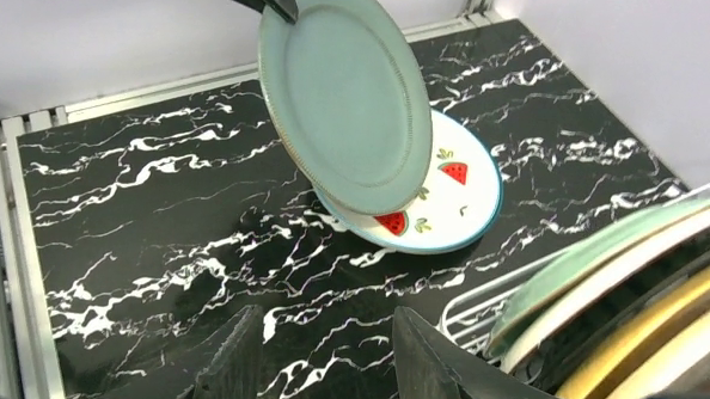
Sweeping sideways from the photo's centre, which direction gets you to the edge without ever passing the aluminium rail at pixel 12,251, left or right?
Right.
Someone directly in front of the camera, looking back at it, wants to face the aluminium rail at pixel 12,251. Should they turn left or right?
Right.
